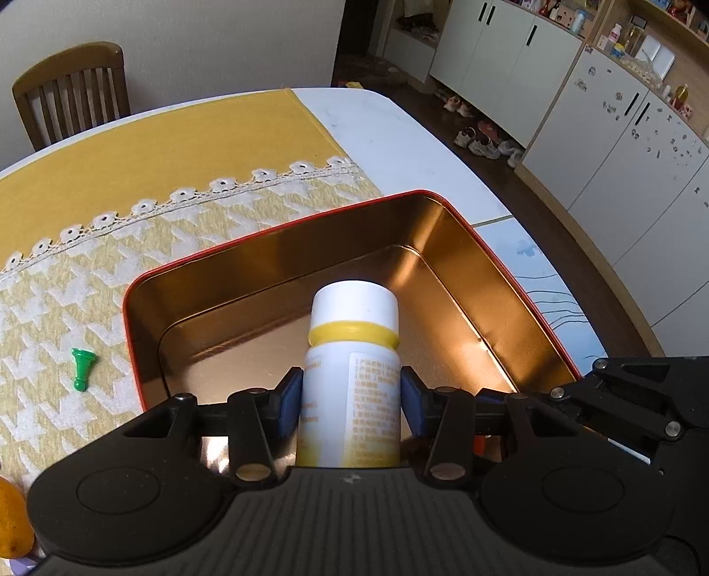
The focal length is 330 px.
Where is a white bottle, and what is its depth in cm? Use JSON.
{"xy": [350, 405], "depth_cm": 11.6}
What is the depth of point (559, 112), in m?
1.320
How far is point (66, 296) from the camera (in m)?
0.174
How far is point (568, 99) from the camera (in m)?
1.232
